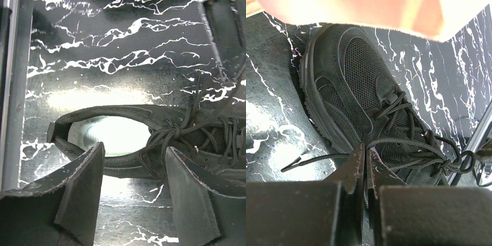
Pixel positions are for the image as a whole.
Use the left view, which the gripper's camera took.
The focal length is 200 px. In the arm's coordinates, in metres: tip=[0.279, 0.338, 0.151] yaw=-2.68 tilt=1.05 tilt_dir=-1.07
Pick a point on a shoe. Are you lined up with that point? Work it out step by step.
Shoe: at (184, 141)
Going straight down, the gripper lands at: (136, 153)
Offset right in the image ≈ 0.044 m
Offset up in the image ≈ 0.010 m
Image right, in the arm's axes = (cos(yaw), sin(yaw)) = (cos(-2.68), sin(-2.68)) = (-0.895, -0.445)
Image up, in the arm's axes = (-sin(yaw), cos(yaw)) = (0.445, -0.895)
Move = offset right * image right + offset up * image up = 0.044 * (-0.895, -0.445) + 0.010 * (0.445, -0.895) = (-0.035, -0.029) m
New position = tip + move = (0.279, 0.338) + (-0.035, -0.029) = (0.244, 0.309) m
Distance to move = sqrt((-0.035)^2 + (-0.029)^2) = 0.045 m
Lined up (within 0.02 m)? 0.045 >= 0.02, so no
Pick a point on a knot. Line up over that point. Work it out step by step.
Knot: at (177, 132)
Going straight down, the gripper lands at: (136, 153)
Offset right in the image ≈ 0.038 m
Offset up in the image ≈ 0.018 m
Image right, in the arm's axes = (cos(yaw), sin(yaw)) = (cos(-2.68), sin(-2.68)) = (-0.895, -0.445)
Image up, in the arm's axes = (-sin(yaw), cos(yaw)) = (0.445, -0.895)
Move = offset right * image right + offset up * image up = 0.038 * (-0.895, -0.445) + 0.018 * (0.445, -0.895) = (-0.026, -0.033) m
New position = tip + move = (0.279, 0.338) + (-0.026, -0.033) = (0.253, 0.305) m
Distance to move = sqrt((-0.026)^2 + (-0.033)^2) = 0.042 m
Lined up already (within 0.02 m)? 0.042 >= 0.02, so no
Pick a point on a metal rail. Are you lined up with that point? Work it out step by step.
Metal rail: at (7, 92)
Going straight down, the gripper lands at: (136, 153)
Offset right in the image ≈ -0.213 m
Offset up in the image ≈ 0.102 m
Image right, in the arm's axes = (cos(yaw), sin(yaw)) = (cos(-2.68), sin(-2.68)) = (-0.895, -0.445)
Image up, in the arm's axes = (-sin(yaw), cos(yaw)) = (0.445, -0.895)
Move = offset right * image right + offset up * image up = -0.213 * (-0.895, -0.445) + 0.102 * (0.445, -0.895) = (0.236, 0.003) m
New position = tip + move = (0.279, 0.338) + (0.236, 0.003) = (0.515, 0.341) m
Distance to move = sqrt(0.236^2 + 0.003^2) = 0.236 m
Lined up (within 0.02 m)? 0.236 >= 0.02, so no
